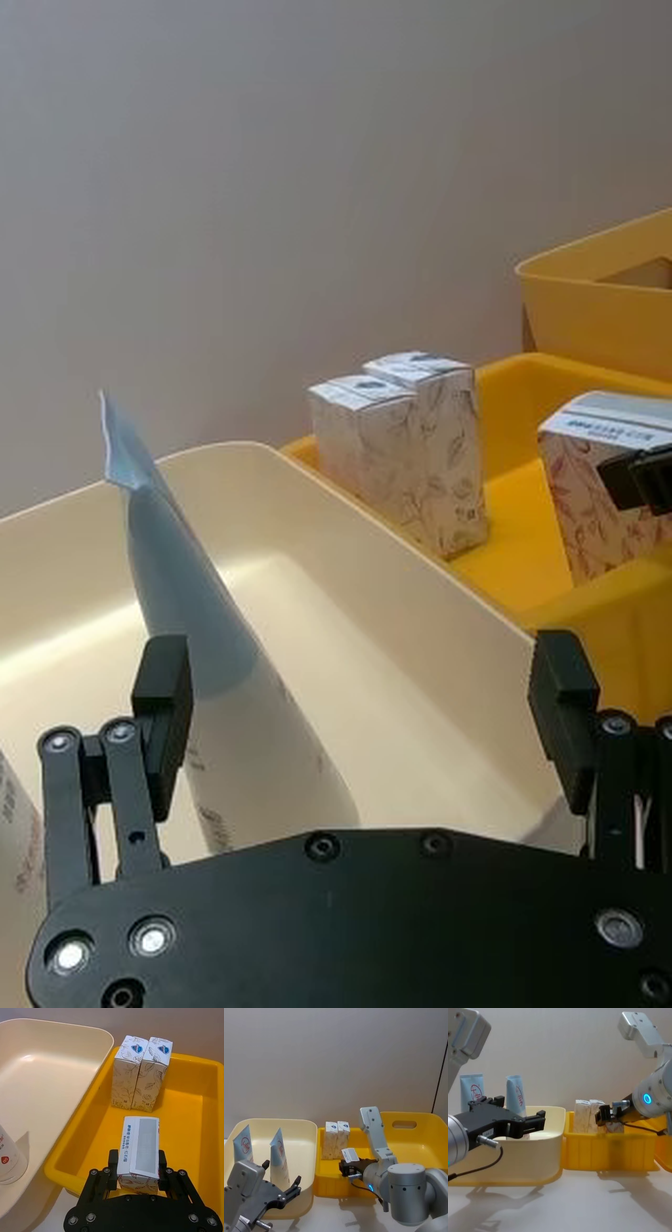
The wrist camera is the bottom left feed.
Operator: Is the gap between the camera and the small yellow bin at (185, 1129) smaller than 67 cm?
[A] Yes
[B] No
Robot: [A] Yes
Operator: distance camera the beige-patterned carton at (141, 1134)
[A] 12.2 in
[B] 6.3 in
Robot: [B] 6.3 in
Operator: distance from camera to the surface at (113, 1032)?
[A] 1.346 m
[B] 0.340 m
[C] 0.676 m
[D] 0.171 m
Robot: [B] 0.340 m
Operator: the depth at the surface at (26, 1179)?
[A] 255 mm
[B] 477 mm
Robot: [A] 255 mm
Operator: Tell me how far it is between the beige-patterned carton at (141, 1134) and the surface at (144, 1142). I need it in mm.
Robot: 8 mm.
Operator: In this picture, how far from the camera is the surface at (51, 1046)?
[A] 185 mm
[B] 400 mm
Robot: [B] 400 mm
